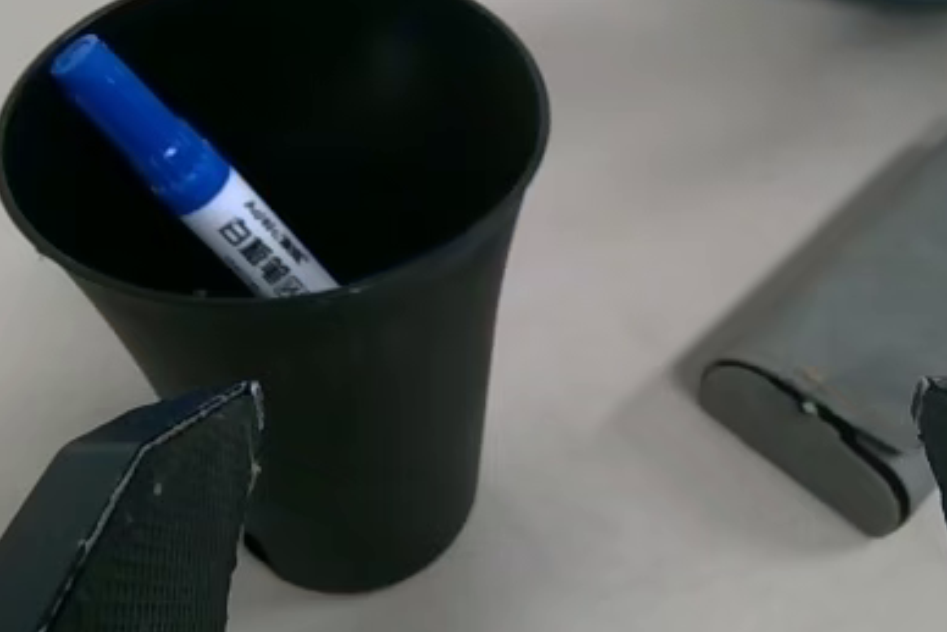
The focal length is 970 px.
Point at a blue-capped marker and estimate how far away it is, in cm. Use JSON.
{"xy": [172, 157], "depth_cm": 16.4}
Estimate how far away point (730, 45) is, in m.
0.36
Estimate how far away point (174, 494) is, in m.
0.08
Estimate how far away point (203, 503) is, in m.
0.09
